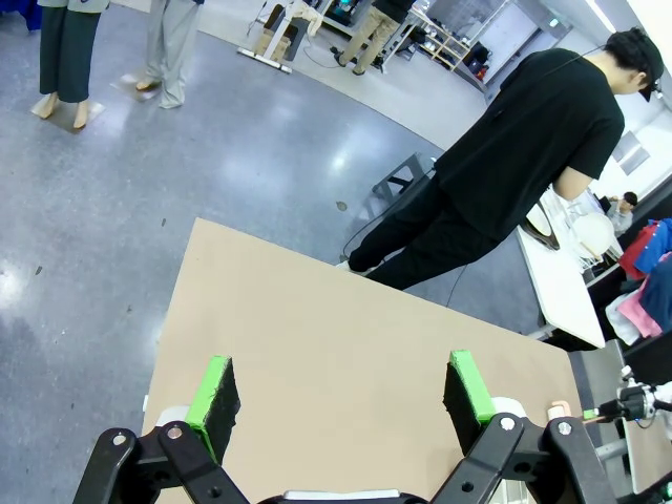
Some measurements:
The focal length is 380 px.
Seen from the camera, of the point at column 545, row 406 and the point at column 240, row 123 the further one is the point at column 240, row 123.
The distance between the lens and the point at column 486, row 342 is 857 millimetres.
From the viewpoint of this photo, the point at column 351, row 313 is 683 millimetres away.
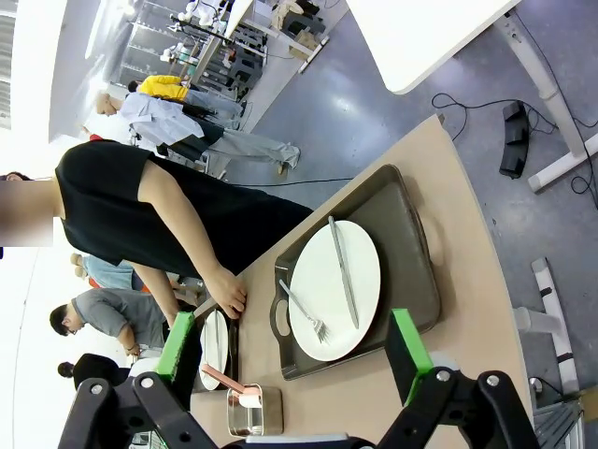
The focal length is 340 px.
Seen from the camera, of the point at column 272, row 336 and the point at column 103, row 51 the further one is the point at column 103, row 51.
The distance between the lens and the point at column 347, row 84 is 2324 millimetres.
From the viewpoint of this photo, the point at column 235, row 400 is 773 millimetres away.
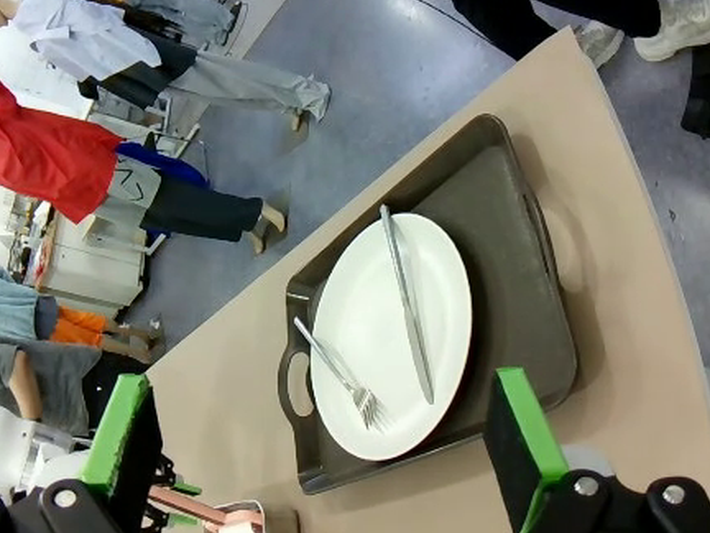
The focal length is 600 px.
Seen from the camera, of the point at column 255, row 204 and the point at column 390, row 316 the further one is the point at column 255, row 204.
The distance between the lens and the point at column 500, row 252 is 539 millimetres.
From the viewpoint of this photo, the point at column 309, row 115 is 2764 millimetres away.
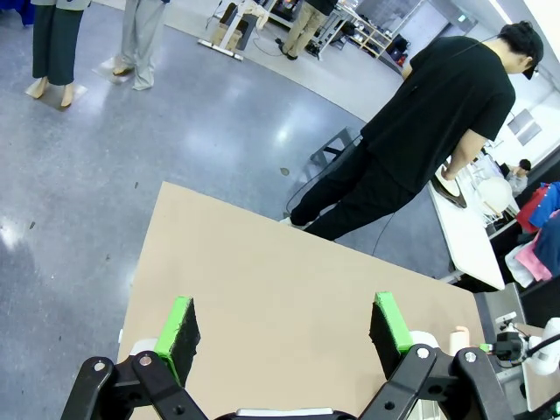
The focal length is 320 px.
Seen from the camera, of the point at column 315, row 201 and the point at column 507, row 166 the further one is the point at column 507, row 166.
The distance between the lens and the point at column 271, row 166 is 2137 millimetres.
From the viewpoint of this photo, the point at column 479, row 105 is 811 millimetres away.
